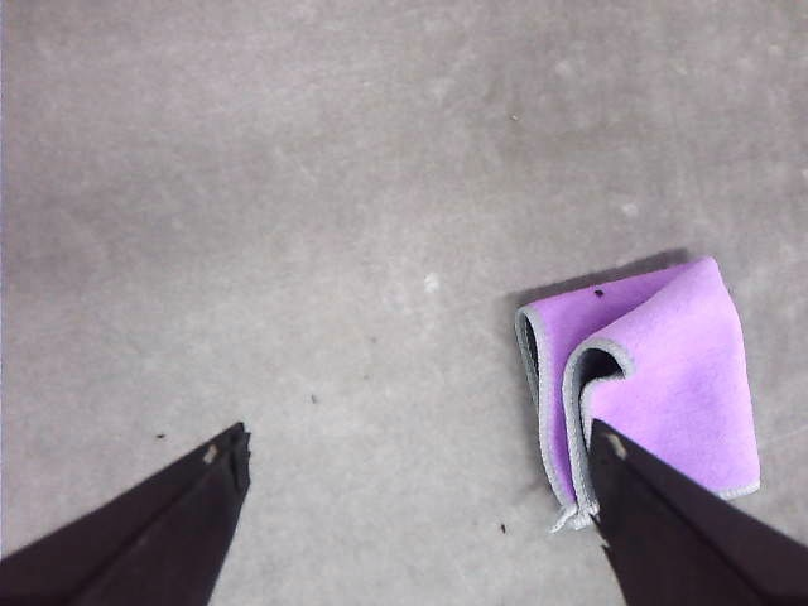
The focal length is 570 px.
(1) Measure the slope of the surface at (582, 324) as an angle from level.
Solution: Approximately 13 degrees.
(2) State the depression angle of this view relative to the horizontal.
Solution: Approximately 79 degrees.
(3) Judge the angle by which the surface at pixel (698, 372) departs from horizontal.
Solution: Approximately 11 degrees.
